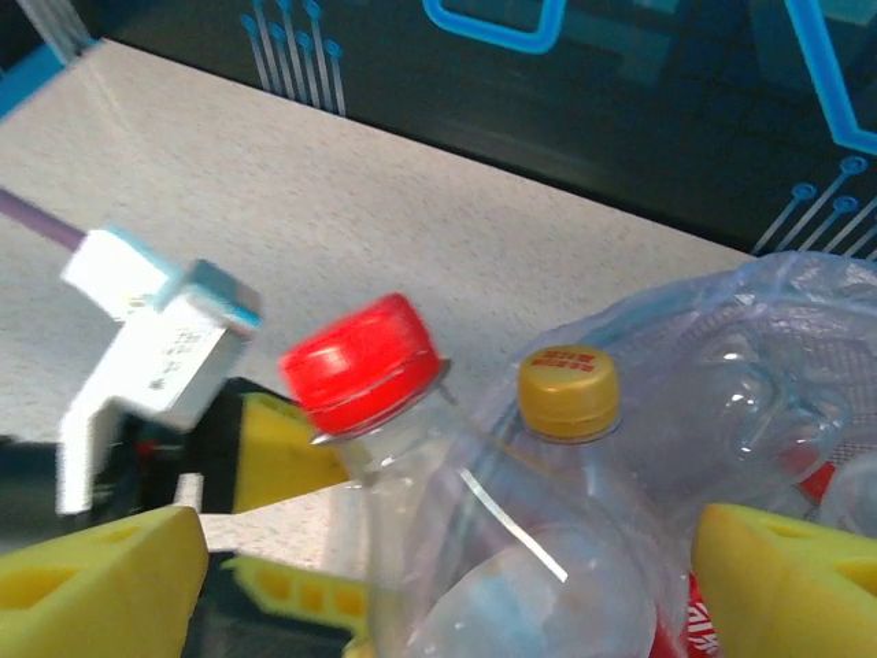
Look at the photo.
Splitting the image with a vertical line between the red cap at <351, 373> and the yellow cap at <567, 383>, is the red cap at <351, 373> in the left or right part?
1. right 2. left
2
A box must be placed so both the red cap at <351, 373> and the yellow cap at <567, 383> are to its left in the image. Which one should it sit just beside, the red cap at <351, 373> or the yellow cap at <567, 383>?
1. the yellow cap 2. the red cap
1
